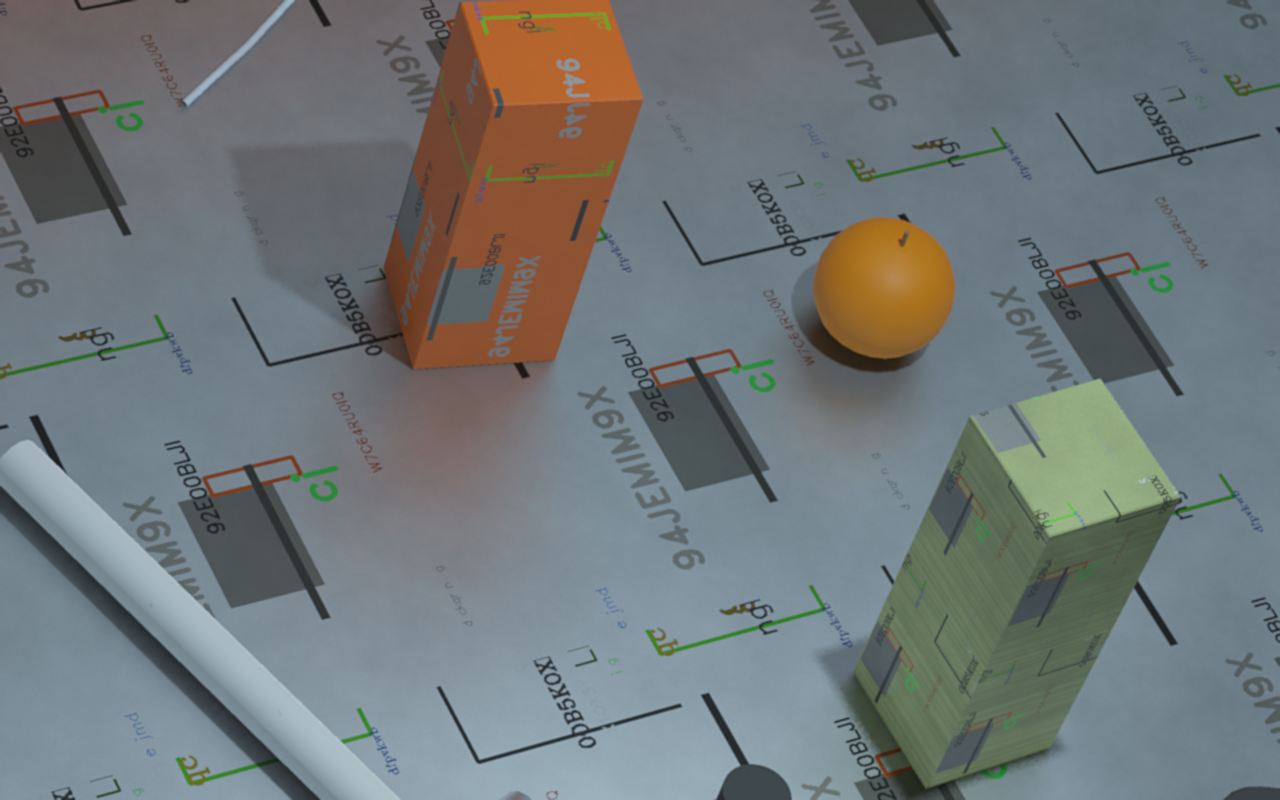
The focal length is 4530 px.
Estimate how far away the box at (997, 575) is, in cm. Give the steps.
True size: about 10.1 cm
Edges: (916, 533), (1108, 633)
Size in the image = sqrt((1108 - 916)^2 + (633 - 533)^2) = 216 px
Distance from the camera = focal length * true size / size in the image = 4530 * 10.1 / 216 = 211.8 cm
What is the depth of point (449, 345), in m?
2.21
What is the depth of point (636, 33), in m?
2.40
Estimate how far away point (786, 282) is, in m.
2.32
